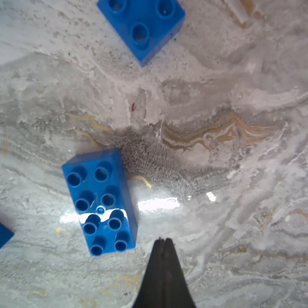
Estimate depth: the long blue brick at (100, 202). 4.2 inches
in my own camera frame should I move up or down so I'm pointing straight at the long blue brick at (100, 202) up
